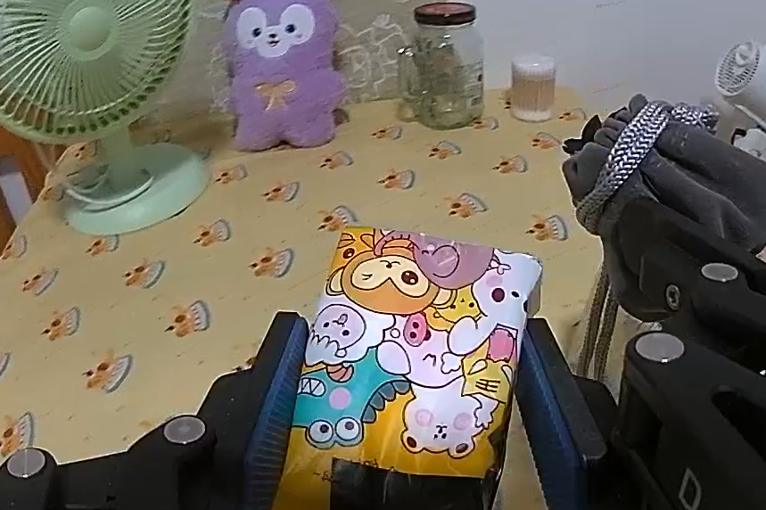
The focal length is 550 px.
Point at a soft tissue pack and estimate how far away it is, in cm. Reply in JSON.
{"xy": [419, 366], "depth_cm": 10.6}
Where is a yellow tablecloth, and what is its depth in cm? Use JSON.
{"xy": [116, 303], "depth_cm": 40.1}
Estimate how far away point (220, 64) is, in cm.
67.8
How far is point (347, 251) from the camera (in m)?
0.12
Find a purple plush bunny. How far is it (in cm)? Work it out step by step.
Location: (281, 62)
Edges: (230, 58), (334, 50)
Apparent span = √((334 - 230)² + (58 - 50)²) = 104 px
Real span ≈ 12.2 cm
Distance from the camera = focal length × real span / apparent span = 550 × 12.2 / 104 = 64.5 cm
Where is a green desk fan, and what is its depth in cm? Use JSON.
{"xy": [80, 45], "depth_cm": 36.4}
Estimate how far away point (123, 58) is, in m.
0.40
